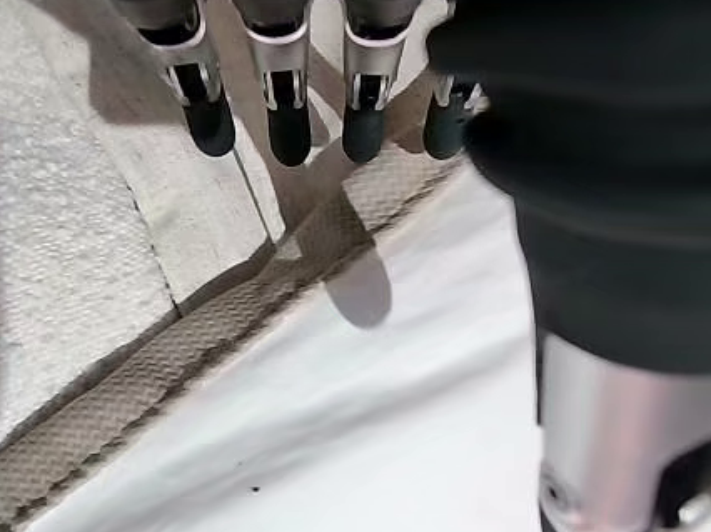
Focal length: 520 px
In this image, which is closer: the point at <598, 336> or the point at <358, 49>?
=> The point at <598, 336>.
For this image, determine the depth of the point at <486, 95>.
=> 2.7 inches.
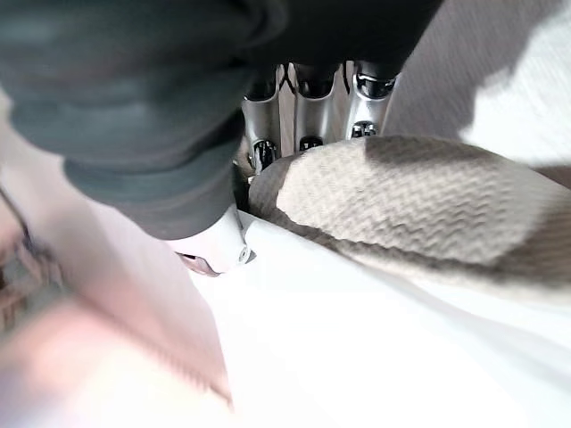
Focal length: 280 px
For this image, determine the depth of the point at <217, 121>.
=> 2.4 inches.
